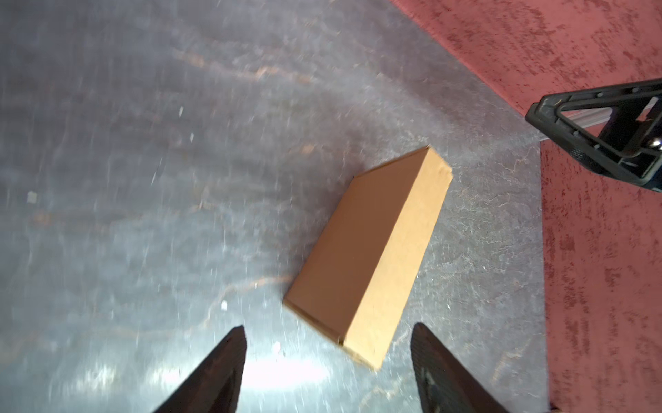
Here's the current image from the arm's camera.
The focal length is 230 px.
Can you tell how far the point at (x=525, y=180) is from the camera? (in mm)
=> 641 mm.
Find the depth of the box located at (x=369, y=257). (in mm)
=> 210 mm.
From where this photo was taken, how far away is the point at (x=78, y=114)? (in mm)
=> 223 mm.
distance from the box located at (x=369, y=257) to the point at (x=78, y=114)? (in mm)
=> 305 mm.
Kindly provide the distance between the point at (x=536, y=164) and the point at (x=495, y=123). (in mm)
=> 218 mm.
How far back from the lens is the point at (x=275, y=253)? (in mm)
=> 296 mm.
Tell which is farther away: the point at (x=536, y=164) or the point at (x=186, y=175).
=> The point at (x=536, y=164).
